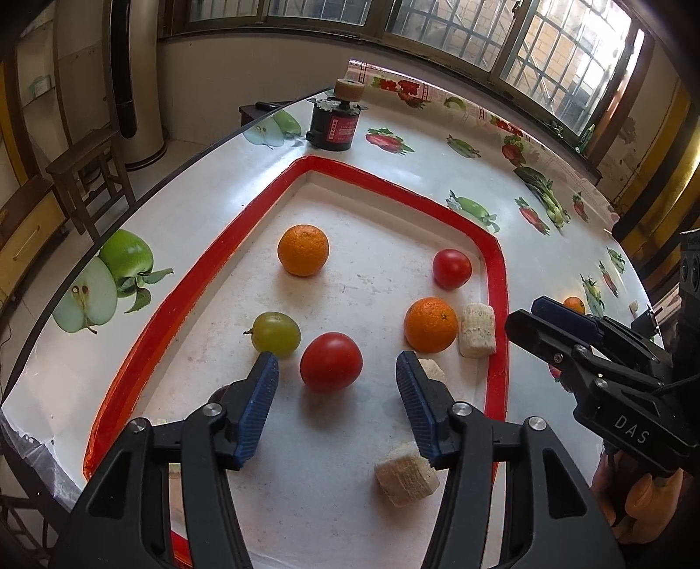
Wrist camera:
I want to know how far the green grape at column 277, row 333 is from point column 231, row 69. No need to be exact.
1699 mm

Could you check if the green grape at column 277, row 333 is closer to the camera than 230 mm?
yes

Determine whether point column 418, row 333 is positioned farther from the camera than the red-rimmed tray at column 497, row 280.
no

Compared with point column 280, row 182, is the red tomato at column 331, row 361 closer to the camera?
yes

How far back from the lens is point column 231, row 69? No need to be exact.
1092 mm

need distance the red tomato at column 331, row 361 to the red-rimmed tray at column 497, row 280
No need to be exact.
169 mm

Can you see whether point column 376, row 368 or point column 417, row 229 is farther from the camera?
point column 417, row 229

For this image, is the camera closer to point column 337, row 105 or not, when compared with point column 427, row 393?
no

